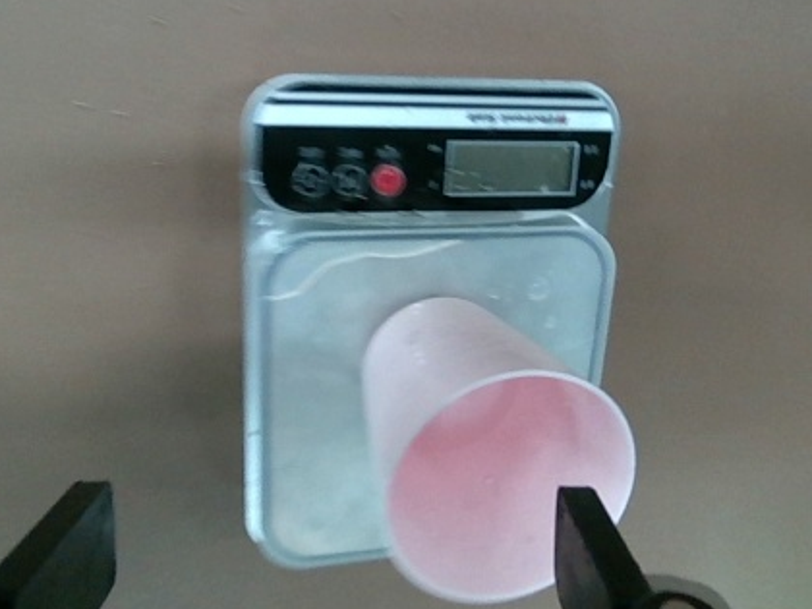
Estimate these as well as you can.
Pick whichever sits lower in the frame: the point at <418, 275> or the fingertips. the fingertips
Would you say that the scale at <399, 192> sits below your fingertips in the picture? no
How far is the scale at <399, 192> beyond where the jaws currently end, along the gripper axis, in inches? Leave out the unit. 5.0
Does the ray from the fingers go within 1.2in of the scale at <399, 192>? no
